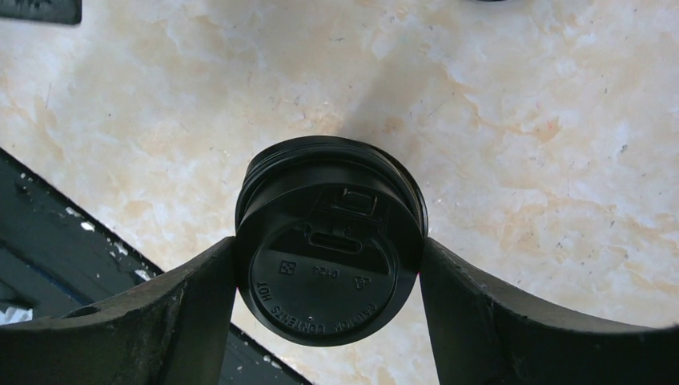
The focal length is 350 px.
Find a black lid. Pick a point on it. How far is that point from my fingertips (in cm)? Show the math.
Where the fingertips would meet: pixel (330, 242), depth ≈ 14.9 cm
Black lid: pixel (331, 212), depth ≈ 12.3 cm
Ahead = object depth − fingertip depth = 12.3 − 14.9 = -2.6 cm
Right of the fingertips ≈ 0.1 cm
Down from the fingertips ≈ -1.4 cm
Distance = √(ahead² + right² + down²) = √((-2.6)² + 0.1² + (-1.4)²) = 3.0 cm
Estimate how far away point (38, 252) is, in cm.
28.4
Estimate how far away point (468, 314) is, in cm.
9.1
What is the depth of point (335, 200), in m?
0.121
